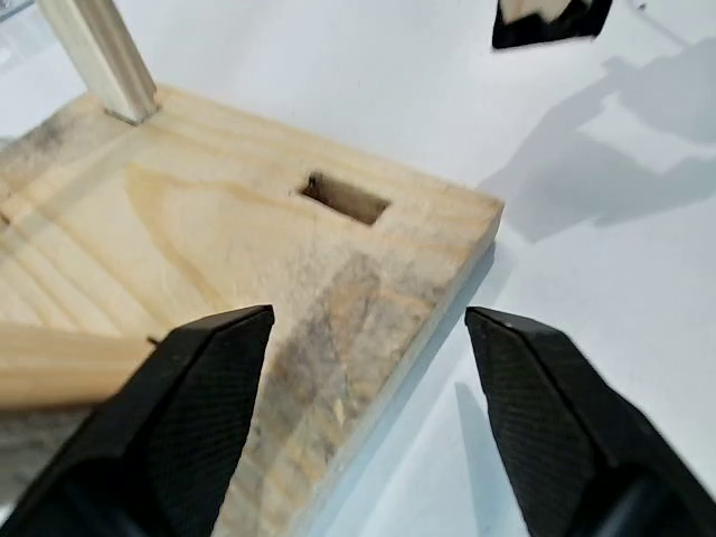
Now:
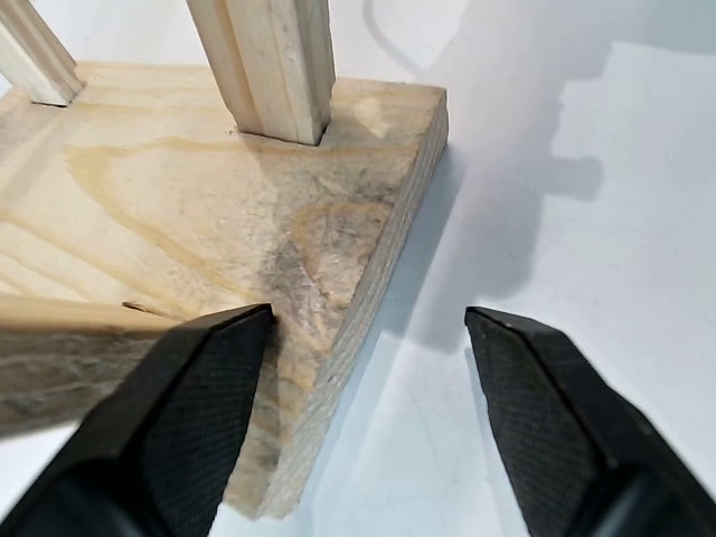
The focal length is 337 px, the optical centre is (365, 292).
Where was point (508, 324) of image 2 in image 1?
on the gripper
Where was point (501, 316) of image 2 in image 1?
on the gripper
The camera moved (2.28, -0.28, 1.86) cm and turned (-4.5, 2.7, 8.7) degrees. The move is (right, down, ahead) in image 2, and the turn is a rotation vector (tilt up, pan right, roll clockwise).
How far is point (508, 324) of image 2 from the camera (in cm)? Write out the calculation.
Match in image 1: it moves with the camera, so can't triangulate
Depth by eye ≈ 7.8 cm
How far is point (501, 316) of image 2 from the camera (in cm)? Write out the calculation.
Match in image 1: it moves with the camera, so can't triangulate
Depth by eye ≈ 8.7 cm
